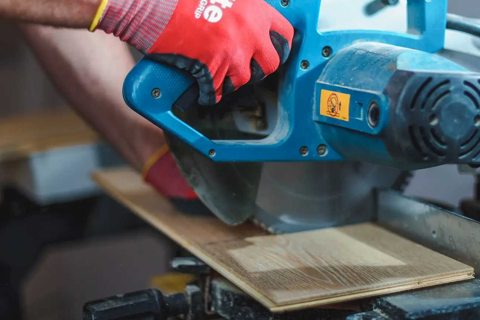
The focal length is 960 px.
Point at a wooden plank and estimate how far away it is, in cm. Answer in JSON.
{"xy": [291, 253], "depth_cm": 90.3}
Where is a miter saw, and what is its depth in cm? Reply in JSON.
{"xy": [357, 179], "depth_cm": 96.7}
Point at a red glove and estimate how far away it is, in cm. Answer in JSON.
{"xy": [194, 24], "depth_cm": 82.2}
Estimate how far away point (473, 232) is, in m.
0.843
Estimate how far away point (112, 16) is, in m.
0.812
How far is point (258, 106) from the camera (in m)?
0.914
